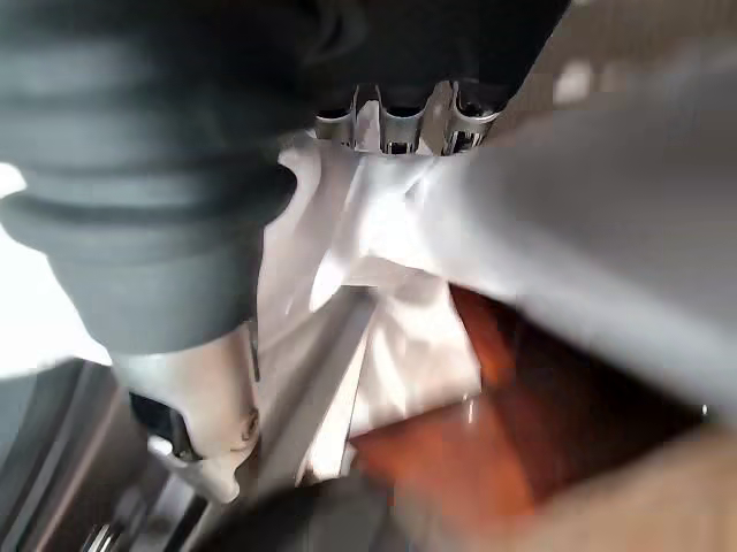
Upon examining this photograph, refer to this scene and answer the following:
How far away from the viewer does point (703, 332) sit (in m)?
0.08

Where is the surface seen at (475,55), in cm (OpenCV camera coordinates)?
(2.4, -4.6, 7.1)

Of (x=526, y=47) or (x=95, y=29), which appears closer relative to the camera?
(x=95, y=29)

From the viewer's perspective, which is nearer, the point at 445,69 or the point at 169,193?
the point at 169,193

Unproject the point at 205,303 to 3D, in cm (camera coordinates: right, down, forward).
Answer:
(-2.5, 0.2, 6.3)

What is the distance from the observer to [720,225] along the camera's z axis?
0.272 ft

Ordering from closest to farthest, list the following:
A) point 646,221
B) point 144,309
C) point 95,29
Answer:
point 95,29, point 144,309, point 646,221

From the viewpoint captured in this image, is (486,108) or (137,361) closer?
(137,361)

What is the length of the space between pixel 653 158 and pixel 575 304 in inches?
1.73

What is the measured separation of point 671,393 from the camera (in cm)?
9.2

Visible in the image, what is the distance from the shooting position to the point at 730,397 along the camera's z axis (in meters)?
0.08

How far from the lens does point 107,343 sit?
2.56 inches

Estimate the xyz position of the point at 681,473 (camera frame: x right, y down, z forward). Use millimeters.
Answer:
(75, 41, 82)

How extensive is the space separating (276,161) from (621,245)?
90 millimetres

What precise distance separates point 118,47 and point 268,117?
0.02 meters

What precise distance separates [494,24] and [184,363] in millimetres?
83

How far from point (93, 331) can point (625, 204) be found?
0.13 meters

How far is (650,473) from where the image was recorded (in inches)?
3.42

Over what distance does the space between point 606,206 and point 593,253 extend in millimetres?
14

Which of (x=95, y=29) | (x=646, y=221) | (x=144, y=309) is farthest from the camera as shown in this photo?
(x=646, y=221)

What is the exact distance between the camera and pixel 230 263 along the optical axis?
0.06 meters

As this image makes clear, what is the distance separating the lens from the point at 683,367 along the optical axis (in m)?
0.09

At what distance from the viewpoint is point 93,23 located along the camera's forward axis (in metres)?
0.04
